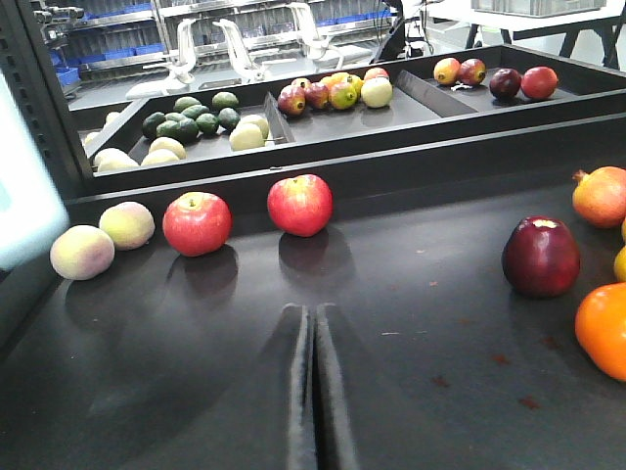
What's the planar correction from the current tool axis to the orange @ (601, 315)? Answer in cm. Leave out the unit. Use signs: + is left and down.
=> [-25.4, 15.6]
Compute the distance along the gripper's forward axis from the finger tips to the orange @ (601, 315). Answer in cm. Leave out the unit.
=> 25.8
